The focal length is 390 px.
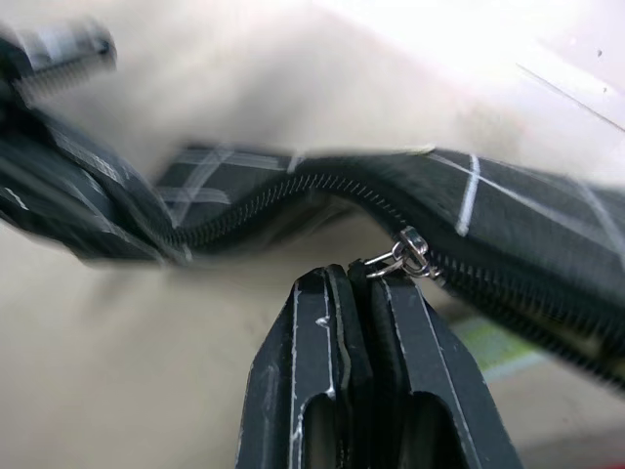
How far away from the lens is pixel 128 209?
4.39 inches

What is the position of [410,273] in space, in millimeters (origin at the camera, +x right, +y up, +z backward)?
(22, -8, -80)

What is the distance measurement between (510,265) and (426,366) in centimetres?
2.6

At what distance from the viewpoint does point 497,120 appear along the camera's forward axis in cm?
19.0

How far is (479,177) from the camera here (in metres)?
0.088

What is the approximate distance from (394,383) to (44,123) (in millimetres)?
120

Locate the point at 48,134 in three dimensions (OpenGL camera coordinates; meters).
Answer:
(-0.077, 0.030, -0.112)

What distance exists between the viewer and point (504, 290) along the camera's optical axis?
7.2 centimetres

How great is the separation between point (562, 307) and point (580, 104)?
0.170 metres

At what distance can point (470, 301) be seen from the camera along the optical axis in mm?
76

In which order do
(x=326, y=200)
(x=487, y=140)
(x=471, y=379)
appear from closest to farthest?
(x=471, y=379)
(x=326, y=200)
(x=487, y=140)

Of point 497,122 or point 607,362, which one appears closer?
point 607,362

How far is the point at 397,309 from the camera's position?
71mm

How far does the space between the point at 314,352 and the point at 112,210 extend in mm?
81

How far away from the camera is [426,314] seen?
0.071 m

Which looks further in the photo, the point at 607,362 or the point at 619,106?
the point at 619,106

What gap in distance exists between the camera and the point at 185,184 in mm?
129

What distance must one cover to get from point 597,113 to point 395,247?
175 mm

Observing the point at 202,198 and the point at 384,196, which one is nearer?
the point at 384,196

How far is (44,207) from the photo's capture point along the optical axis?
109 mm

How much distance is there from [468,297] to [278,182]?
0.050m

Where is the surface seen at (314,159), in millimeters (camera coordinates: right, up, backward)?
(2, 18, -91)

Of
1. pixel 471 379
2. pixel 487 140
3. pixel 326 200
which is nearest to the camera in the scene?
pixel 471 379
